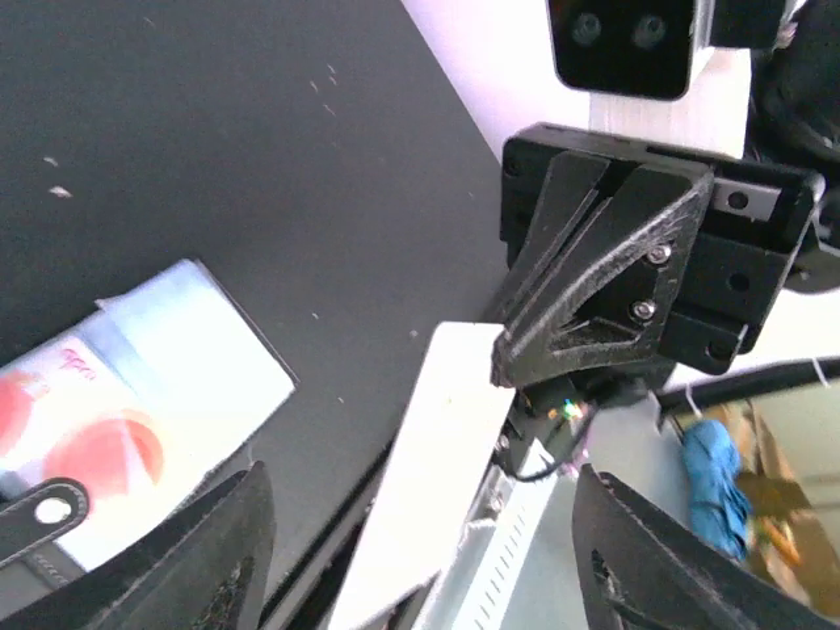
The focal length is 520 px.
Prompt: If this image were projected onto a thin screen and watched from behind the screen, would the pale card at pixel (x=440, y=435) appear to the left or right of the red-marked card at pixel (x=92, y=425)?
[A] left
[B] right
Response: [A] left

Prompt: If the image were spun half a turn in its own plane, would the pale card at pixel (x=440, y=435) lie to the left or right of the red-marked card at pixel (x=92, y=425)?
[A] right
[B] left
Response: [B] left

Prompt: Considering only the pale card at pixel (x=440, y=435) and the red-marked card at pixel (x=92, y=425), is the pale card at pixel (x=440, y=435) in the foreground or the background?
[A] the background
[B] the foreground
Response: [B] the foreground

